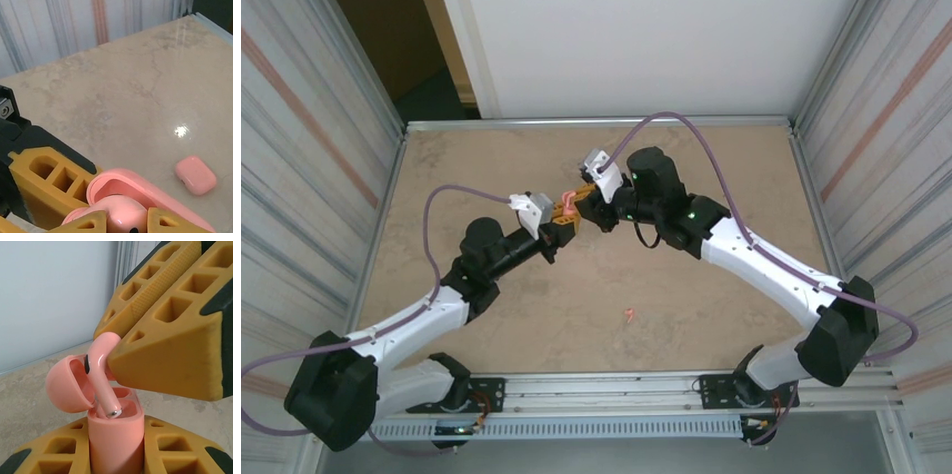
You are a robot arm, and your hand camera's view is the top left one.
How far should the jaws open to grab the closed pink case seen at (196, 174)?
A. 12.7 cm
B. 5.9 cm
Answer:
B. 5.9 cm
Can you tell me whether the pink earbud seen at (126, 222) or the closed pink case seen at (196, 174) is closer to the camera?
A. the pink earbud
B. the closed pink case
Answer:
A. the pink earbud
